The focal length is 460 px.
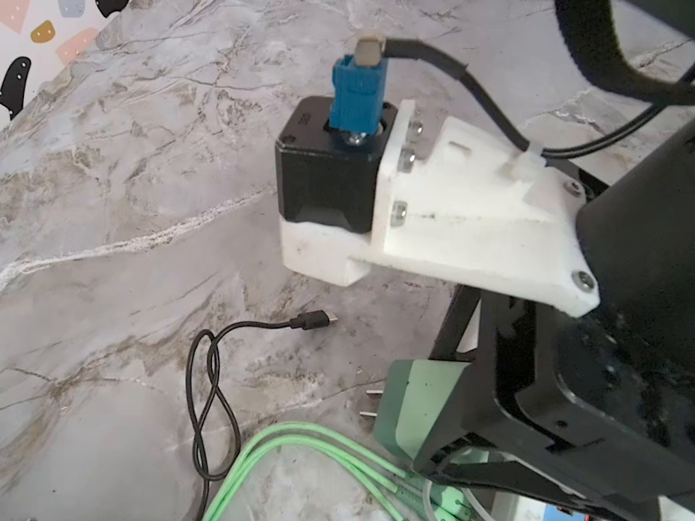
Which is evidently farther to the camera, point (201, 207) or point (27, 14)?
point (27, 14)

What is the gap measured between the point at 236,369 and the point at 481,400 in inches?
6.10

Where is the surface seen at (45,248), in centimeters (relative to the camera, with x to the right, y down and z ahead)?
(-21.3, -0.8, 29.2)

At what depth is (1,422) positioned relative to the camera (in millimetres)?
226

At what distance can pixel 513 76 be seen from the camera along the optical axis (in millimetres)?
393

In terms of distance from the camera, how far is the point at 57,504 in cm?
20.6

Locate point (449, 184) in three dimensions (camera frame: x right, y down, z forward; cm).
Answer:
(2.5, -1.8, 13.2)

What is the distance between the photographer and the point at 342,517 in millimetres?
215

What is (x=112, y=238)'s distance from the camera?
29.9 centimetres

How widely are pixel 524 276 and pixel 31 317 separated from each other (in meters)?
0.284

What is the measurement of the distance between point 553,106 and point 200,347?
0.299 meters

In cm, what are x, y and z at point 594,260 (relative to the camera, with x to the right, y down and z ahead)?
(6.3, 0.1, 13.6)

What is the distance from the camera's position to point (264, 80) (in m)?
0.391

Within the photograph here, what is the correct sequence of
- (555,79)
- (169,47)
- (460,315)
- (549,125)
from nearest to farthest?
(460,315) < (549,125) < (555,79) < (169,47)

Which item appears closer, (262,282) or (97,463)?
(97,463)

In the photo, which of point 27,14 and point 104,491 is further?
point 27,14

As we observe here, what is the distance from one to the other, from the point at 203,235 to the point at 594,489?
24.6 centimetres

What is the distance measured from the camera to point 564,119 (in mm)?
367

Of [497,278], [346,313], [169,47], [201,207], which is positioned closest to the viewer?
[497,278]

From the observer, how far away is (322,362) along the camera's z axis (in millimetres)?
257

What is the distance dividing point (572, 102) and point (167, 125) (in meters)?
0.304

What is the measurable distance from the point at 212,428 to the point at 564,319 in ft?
0.587

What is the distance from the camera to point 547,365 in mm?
120
